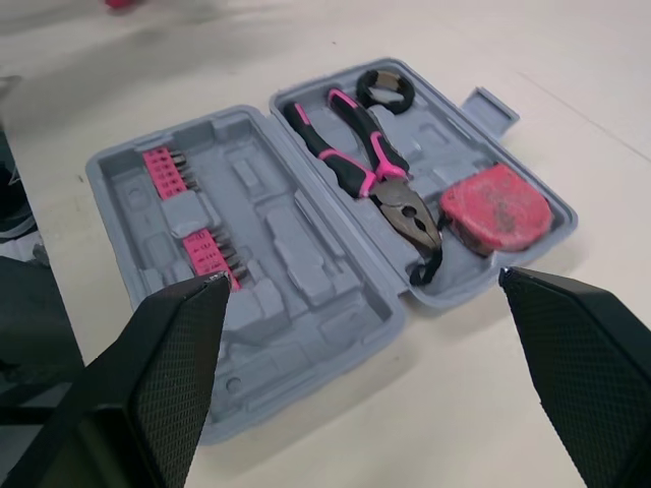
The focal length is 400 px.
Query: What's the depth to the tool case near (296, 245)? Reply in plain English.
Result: From where the picture was taken, the tool case near (296, 245) is about 0.233 m away.
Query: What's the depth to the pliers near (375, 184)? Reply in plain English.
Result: From where the picture was taken, the pliers near (375, 184) is about 0.259 m away.
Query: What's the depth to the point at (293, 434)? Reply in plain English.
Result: From where the picture was taken, the point at (293, 434) is about 0.186 m away.
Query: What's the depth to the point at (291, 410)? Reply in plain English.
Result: From where the picture was taken, the point at (291, 410) is about 0.191 m away.
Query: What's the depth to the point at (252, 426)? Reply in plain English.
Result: From where the picture was taken, the point at (252, 426) is about 0.181 m away.
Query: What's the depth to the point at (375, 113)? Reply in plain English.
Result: From where the picture was taken, the point at (375, 113) is about 0.298 m away.
